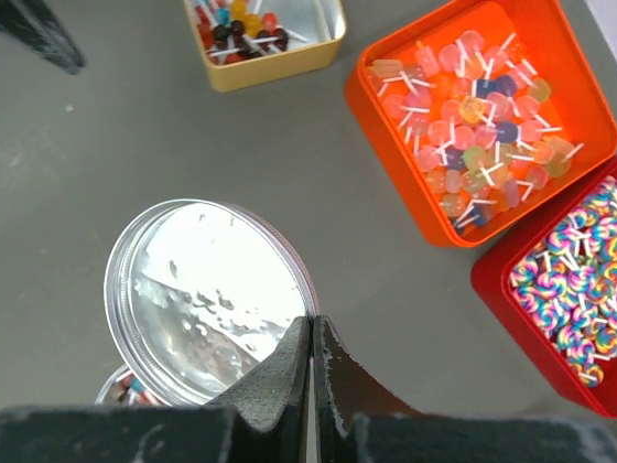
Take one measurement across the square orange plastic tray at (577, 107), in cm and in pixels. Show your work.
True size ≈ 19.5 cm
Edge pixels: (386, 167), (582, 54)
Apparent size = √((582 − 386)² + (167 − 54)²) = 226 px
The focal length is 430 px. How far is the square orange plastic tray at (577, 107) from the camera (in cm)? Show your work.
Depth = focal length × true size ÷ apparent size = 430 × 19.5 ÷ 226 = 37.1 cm
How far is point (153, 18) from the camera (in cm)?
36.1
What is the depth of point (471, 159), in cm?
39.9
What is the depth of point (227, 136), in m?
0.376
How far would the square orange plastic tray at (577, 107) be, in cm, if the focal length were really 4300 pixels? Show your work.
Depth = focal length × true size ÷ apparent size = 4300 × 19.5 ÷ 226 = 371.0 cm
